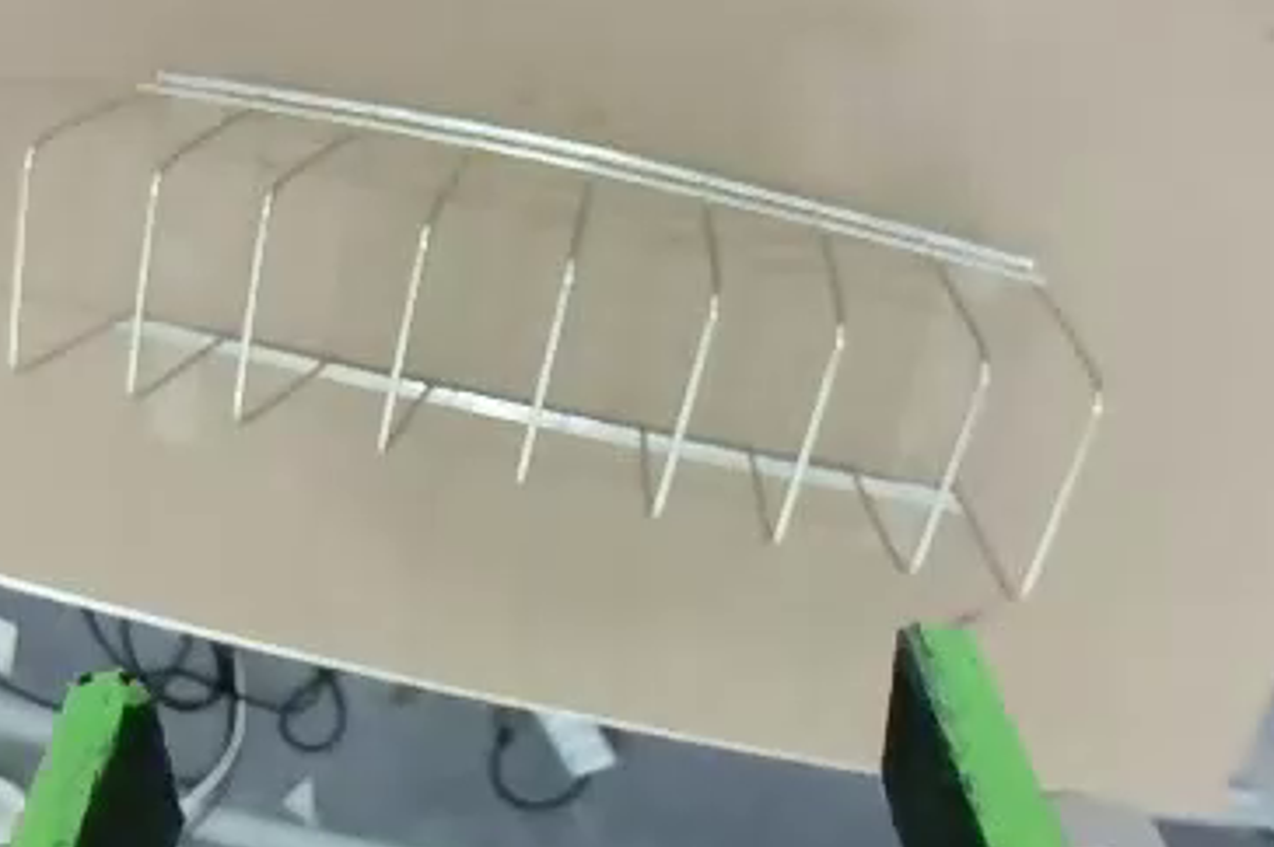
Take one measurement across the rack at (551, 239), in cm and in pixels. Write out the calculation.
Actual size ≈ 12.0 cm
Edges: (518, 486), (593, 144)
Apparent size = √((593 - 518)² + (486 - 144)²) = 350 px
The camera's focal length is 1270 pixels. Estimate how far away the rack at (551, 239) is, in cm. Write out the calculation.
Depth = focal length × actual size / apparent size = 1270 × 12.0 / 350 = 43.5 cm
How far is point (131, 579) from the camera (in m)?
0.471
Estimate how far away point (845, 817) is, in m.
1.576
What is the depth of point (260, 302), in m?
0.432
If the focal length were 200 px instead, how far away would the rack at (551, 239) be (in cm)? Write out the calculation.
Depth = focal length × actual size / apparent size = 200 × 12.0 / 350 = 6.9 cm
